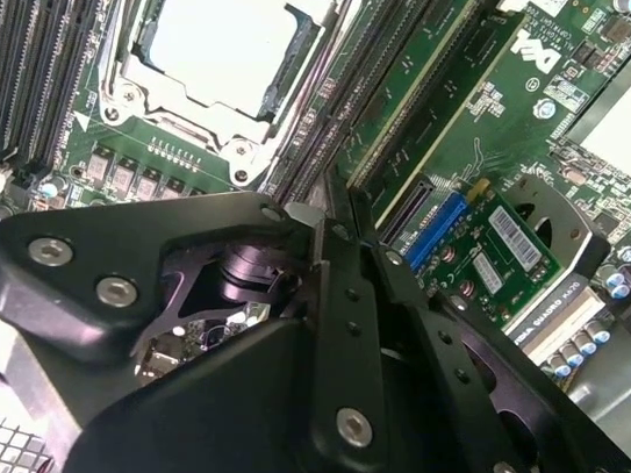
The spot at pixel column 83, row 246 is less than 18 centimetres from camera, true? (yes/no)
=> yes
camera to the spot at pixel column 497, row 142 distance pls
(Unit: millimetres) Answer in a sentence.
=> The estimated depth of the spot at pixel column 497, row 142 from the camera is 188 millimetres.
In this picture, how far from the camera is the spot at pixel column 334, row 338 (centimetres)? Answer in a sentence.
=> In camera coordinates, the spot at pixel column 334, row 338 has a depth of 8.2 centimetres.
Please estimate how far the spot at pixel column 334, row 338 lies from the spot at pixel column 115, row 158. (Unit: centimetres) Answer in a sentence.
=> distance from the spot at pixel column 334, row 338 to the spot at pixel column 115, row 158 is roughly 14.5 centimetres
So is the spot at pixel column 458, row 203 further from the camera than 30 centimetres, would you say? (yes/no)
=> no
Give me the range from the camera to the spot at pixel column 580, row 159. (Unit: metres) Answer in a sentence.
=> In camera coordinates, the spot at pixel column 580, row 159 has a depth of 0.191 metres.
